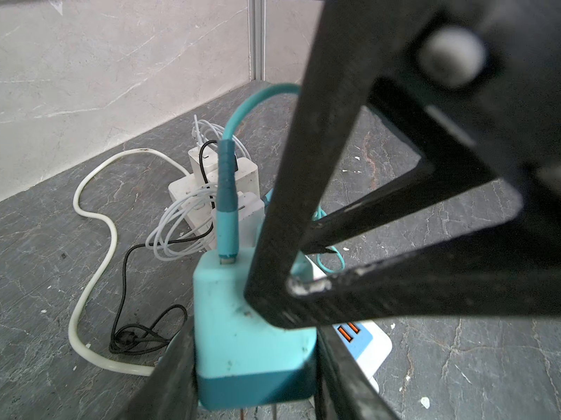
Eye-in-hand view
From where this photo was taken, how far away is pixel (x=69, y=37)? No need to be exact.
Somewhere near 33 centimetres.
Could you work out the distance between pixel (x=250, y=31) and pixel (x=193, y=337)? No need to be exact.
Somewhere around 76 centimetres.
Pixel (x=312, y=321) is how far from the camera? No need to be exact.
Around 6 centimetres.
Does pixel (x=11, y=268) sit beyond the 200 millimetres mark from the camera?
Yep.
